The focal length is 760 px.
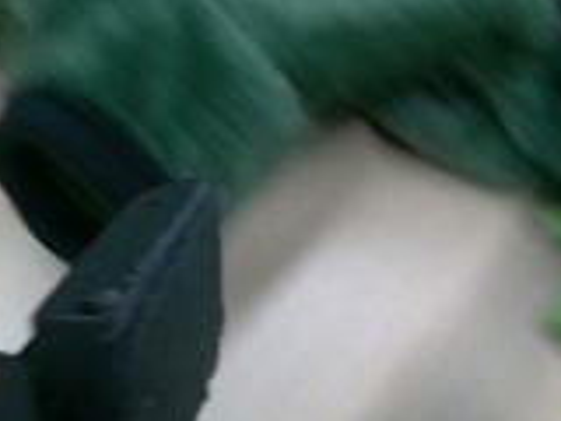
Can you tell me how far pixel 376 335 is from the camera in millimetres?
154

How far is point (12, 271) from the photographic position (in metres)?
0.167

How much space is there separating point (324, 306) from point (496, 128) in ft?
0.180

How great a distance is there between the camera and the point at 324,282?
0.527ft

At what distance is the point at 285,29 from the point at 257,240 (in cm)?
4.6

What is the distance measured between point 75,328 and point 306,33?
95 mm

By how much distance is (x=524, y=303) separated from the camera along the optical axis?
0.507ft

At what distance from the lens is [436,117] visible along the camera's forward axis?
0.167m

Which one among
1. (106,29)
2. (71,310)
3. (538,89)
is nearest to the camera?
(71,310)

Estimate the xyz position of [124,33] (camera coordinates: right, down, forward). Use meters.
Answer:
(-0.027, -0.031, 0.138)

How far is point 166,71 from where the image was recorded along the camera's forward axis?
0.138 meters

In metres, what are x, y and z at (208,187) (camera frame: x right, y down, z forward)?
(-0.008, -0.003, 0.093)

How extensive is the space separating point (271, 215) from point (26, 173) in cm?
5.8

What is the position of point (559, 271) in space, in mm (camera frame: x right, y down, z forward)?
(60, 13, 157)

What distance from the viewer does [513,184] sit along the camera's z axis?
6.58 inches

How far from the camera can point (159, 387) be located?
0.077m

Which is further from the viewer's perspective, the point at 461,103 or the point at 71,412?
the point at 461,103

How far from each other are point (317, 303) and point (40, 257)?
0.059m

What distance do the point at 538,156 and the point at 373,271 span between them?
0.145ft

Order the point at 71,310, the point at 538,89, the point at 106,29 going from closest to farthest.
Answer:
1. the point at 71,310
2. the point at 106,29
3. the point at 538,89

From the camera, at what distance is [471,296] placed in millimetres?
156

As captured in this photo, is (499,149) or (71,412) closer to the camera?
(71,412)

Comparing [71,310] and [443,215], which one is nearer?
[71,310]
